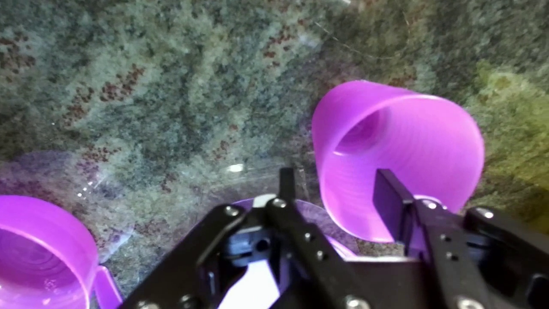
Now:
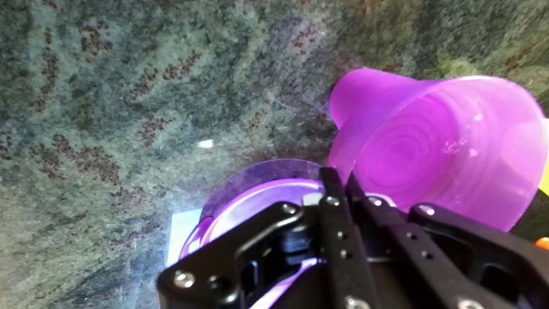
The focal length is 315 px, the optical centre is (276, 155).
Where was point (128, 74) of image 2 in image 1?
[58, 94]
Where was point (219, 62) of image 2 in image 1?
[168, 78]
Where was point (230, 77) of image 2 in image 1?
[184, 97]
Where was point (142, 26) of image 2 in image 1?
[67, 36]
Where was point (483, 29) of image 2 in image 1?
[534, 26]
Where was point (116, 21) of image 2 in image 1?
[36, 31]
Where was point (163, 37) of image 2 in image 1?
[94, 48]
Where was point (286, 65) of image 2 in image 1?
[255, 80]
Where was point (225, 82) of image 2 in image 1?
[178, 103]
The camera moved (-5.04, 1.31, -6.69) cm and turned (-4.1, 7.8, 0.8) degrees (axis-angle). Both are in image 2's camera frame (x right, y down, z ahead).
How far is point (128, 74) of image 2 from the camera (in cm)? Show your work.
Same point in image 1: (58, 94)
Lens distortion: small
Corrected for the turn = (58, 94) rotated by (4.1, -7.8, -0.8) degrees = (-19, 65)
Parallax in x = -19 - 128 = -147 px
Pixels from centre = -19 - 276 = -295 px
Depth = (focal length * move right - pixels from centre * move ahead) / parallax = (315 * (-5.04) - (-295) * (-6.69)) / (-147) = (-1587.6 - 1973.55) / (-147) = -3561.15 / (-147) = 24.2 cm
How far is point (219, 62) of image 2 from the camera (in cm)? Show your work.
Same point in image 1: (168, 78)
Lens distortion: small
Corrected for the turn = (168, 78) rotated by (4.1, -7.8, -0.8) degrees = (113, 50)
Parallax in x = 113 - 219 = -106 px
Pixels from centre = 113 - 276 = -163 px
Depth = (focal length * move right - pixels from centre * move ahead) / parallax = (315 * (-5.04) - (-163) * (-6.69)) / (-106) = (-1587.6 - 1090.47) / (-106) = -2678.07 / (-106) = 25.3 cm
